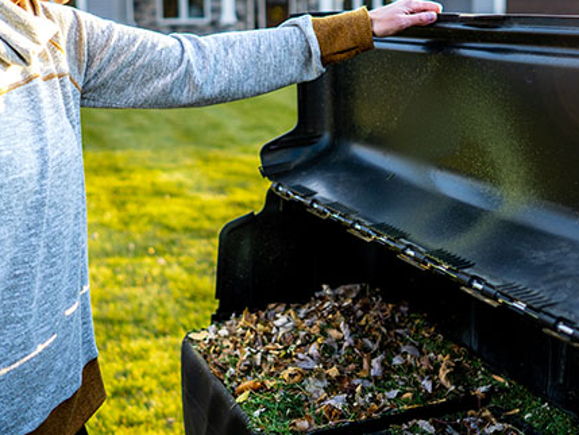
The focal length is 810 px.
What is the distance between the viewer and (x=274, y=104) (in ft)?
43.2

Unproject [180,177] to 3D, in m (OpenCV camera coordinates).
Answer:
(-1.07, -0.40, 8.08)

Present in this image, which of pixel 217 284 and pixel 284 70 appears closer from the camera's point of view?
pixel 284 70

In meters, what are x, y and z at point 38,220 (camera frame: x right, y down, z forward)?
(-0.46, 0.00, 1.52)

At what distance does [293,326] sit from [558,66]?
3.69ft

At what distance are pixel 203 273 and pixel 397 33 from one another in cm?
350

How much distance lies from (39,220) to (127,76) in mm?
560

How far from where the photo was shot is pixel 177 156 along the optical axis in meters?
9.22

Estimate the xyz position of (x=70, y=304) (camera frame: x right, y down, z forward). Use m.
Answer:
(-0.45, 0.18, 1.72)

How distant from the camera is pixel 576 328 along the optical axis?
3.86 feet

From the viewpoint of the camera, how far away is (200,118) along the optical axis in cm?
1201

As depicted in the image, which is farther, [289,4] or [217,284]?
[289,4]

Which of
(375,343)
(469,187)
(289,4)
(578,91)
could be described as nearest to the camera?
(578,91)

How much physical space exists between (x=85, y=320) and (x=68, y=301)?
15cm

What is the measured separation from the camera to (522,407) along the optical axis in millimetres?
1944

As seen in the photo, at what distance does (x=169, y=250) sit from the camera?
19.0ft

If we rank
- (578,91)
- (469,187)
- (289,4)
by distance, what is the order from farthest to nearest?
(289,4)
(469,187)
(578,91)

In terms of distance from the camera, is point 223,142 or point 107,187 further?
point 223,142

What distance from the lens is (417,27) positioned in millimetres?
1923

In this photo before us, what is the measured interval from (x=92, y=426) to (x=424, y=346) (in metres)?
1.86

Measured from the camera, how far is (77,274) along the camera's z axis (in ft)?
5.74

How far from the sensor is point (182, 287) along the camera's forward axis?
506cm

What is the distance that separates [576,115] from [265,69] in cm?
80
